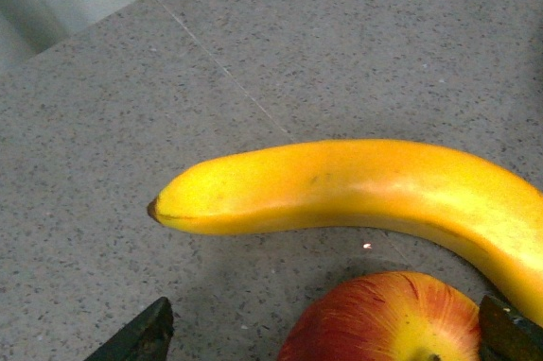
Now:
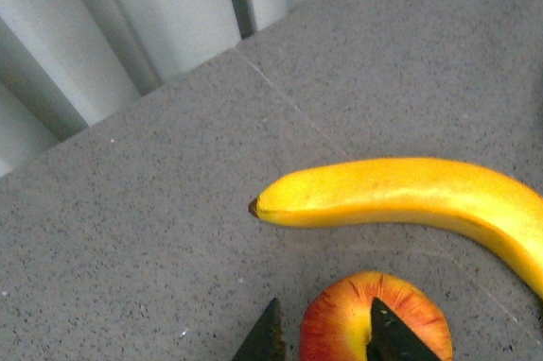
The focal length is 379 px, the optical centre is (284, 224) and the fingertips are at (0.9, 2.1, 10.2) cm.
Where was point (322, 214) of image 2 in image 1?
[243, 219]
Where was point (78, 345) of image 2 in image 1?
out of view
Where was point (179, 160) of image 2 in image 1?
[70, 142]
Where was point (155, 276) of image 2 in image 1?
[27, 304]
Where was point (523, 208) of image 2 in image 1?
[516, 212]
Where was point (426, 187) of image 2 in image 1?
[384, 182]
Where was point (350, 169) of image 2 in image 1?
[279, 158]
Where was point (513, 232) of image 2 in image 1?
[503, 245]
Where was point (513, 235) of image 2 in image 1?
[503, 249]
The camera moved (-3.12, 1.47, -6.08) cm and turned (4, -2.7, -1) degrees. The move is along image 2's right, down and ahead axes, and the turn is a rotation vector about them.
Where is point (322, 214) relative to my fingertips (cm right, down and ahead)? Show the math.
Match in image 1: (243, 219)
Lens distortion: small
Without the rotation = (243, 219) rotated by (-4, 2.7, 1) degrees = (261, 245)
Parallax in x = 261 − 322 = -61 px
Pixels from centre = 261 − 284 = -23 px
Depth = (focal length × move right − pixels from centre × move ahead) / parallax = (379 × (-3.12) − (-23) × (-6.08)) / (-61) = (-1182.48 − 139.84) / (-61) = -1322.32 / (-61) = 21.7 cm
Right of the camera = (x − centre x) × depth / focal length = (322 − 284) × 21.7 / 379 = 2.2 cm
Down from the camera = (y − centre y) × depth / focal length = (214 − 224) × 21.7 / 379 = -0.6 cm
Offset = (right, down, depth) − fingertips = (2.2, -0.6, 21.7) − (0.9, 2.1, 10.2) = (1.3, -2.7, 11.5) cm
Between the fingers? no
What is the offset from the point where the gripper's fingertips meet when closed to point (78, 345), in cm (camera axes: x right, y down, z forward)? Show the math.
Match in image 1: out of view, so can't triangulate
Depth ≈ 22.3 cm
Right of the camera ≈ -12.3 cm
Down from the camera ≈ 7.2 cm
Offset = (right, down, depth) − fingertips = (-12.3, 7.2, 22.3) − (0.9, 2.1, 10.2) = (-13.2, 5.1, 12.1) cm
Between the fingers? no
